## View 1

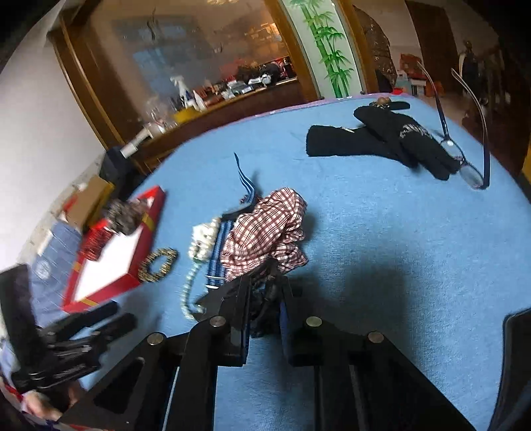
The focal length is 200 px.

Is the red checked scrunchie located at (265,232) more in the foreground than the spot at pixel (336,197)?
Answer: yes
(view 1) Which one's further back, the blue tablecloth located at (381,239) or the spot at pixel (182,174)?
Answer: the spot at pixel (182,174)
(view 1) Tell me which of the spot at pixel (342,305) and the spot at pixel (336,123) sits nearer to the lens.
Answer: the spot at pixel (342,305)
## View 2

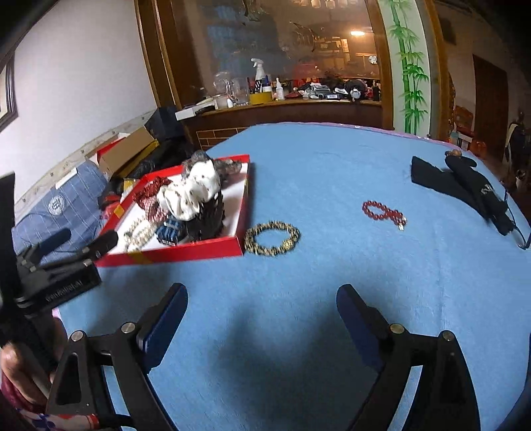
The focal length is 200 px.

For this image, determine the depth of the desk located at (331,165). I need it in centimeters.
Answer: 37.2 cm
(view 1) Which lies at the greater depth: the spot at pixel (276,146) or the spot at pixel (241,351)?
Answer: the spot at pixel (276,146)
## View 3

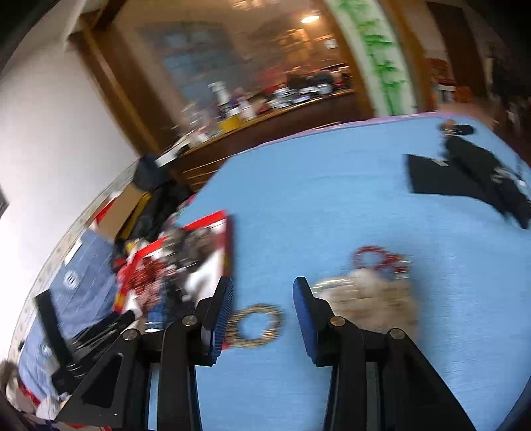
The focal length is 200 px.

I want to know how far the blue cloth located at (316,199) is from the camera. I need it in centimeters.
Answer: 33.2 cm
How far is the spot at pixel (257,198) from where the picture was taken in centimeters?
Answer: 41.8 cm
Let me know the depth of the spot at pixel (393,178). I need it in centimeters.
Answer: 27.9 cm
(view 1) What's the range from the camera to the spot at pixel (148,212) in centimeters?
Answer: 33.5 cm
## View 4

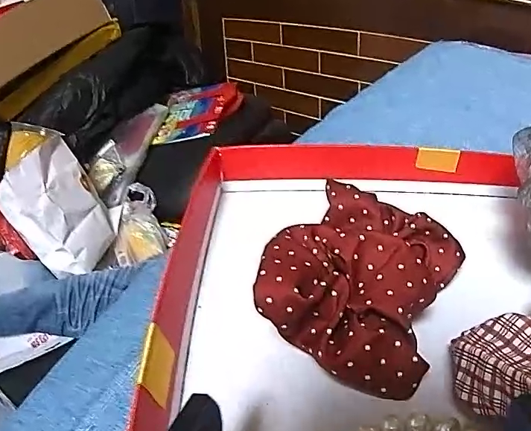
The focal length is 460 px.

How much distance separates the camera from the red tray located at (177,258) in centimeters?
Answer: 18.6 cm
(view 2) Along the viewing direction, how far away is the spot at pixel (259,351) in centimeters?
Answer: 14.5 cm
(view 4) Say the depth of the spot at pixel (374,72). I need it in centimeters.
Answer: 85.2 cm
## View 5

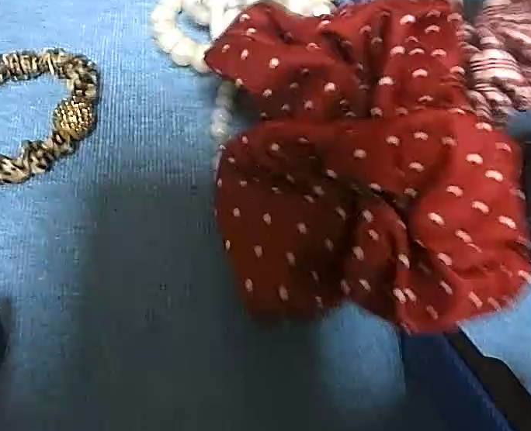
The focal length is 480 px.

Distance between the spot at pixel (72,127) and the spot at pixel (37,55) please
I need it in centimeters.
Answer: 3.9 cm
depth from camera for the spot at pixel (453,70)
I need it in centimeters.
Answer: 11.2 cm
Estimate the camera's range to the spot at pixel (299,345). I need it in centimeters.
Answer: 11.8 cm
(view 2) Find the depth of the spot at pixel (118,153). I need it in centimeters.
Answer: 85.7 cm
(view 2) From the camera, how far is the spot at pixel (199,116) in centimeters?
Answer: 106.3 cm
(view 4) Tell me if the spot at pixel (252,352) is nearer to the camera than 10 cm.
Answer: no
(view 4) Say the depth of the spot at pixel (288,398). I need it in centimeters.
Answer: 15.3 cm
